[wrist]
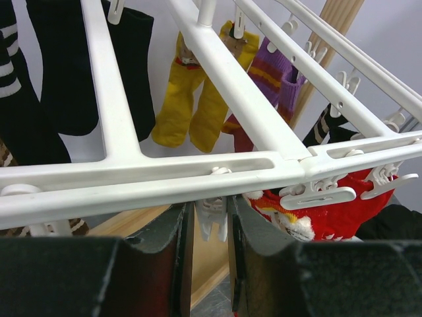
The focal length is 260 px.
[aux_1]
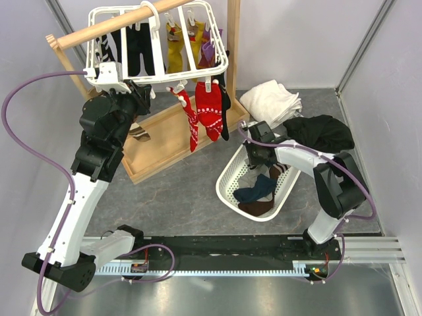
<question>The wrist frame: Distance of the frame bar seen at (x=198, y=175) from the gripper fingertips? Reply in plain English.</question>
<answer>I estimate 3.9 cm.</answer>
